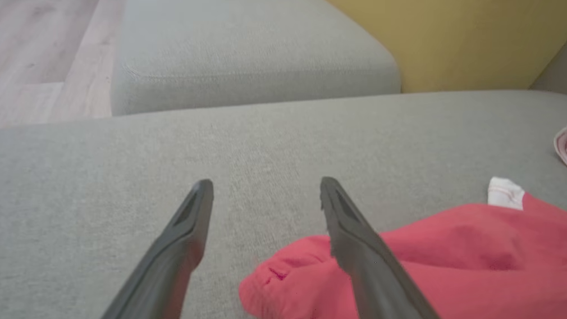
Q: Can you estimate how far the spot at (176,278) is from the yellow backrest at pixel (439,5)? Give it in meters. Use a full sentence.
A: The direct distance between the yellow backrest at pixel (439,5) and the spot at (176,278) works out to 0.646 meters.
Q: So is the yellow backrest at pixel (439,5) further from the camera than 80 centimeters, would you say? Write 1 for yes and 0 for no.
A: 0
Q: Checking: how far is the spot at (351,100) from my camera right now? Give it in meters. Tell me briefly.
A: The depth of the spot at (351,100) is 0.368 meters.
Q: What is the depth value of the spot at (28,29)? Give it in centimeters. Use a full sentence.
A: The camera sees the spot at (28,29) at a depth of 116.0 centimeters.
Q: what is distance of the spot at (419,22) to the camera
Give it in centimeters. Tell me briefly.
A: The depth of the spot at (419,22) is 57.3 centimeters.
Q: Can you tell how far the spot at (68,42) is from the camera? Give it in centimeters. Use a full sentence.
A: From the lens, the spot at (68,42) is about 112.1 centimeters away.
